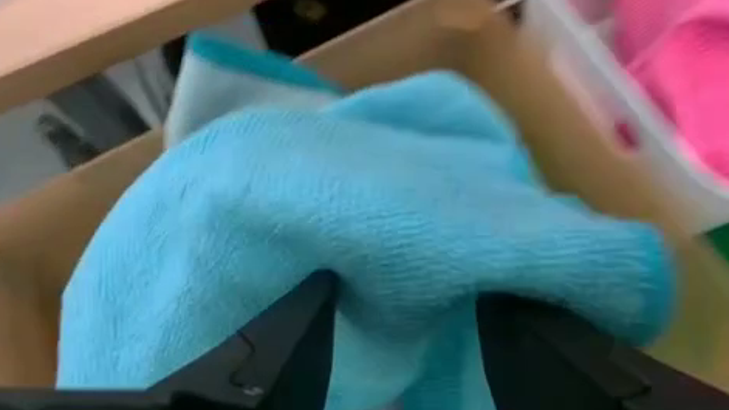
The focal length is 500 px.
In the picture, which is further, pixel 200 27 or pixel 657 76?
pixel 200 27

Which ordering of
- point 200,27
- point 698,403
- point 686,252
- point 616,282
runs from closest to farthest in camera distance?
point 698,403 < point 616,282 < point 686,252 < point 200,27

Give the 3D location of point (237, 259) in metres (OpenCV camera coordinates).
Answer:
(-0.026, 0.011, 0.103)

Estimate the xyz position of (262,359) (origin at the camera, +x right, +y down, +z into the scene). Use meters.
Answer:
(-0.014, 0.021, 0.066)

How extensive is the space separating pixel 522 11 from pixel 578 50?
41 millimetres

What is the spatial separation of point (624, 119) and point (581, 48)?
0.108 feet

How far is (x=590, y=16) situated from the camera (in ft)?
0.860

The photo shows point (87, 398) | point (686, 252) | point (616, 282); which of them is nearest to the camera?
point (87, 398)

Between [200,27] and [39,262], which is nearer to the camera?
[39,262]

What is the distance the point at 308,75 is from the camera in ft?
0.678

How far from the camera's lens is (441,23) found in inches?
9.27

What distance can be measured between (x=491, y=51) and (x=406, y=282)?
17.3 cm

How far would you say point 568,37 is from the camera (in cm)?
20.5

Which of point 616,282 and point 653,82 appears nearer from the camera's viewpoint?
point 616,282

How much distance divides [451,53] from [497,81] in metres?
0.026

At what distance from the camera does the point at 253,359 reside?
66mm

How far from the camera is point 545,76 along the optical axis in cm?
21.3

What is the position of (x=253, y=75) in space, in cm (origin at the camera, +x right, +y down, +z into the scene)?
(-4.4, -5.1, 19.5)

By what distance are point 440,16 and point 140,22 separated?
0.172 meters

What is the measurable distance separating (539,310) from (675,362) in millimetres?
149

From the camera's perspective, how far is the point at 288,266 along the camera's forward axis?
104 millimetres

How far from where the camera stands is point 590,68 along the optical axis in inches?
7.92

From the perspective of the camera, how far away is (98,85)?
1.019 feet
